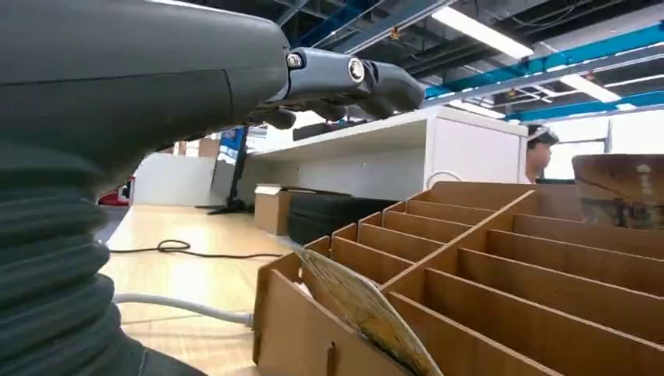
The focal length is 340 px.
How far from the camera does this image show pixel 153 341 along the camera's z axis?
0.259 metres
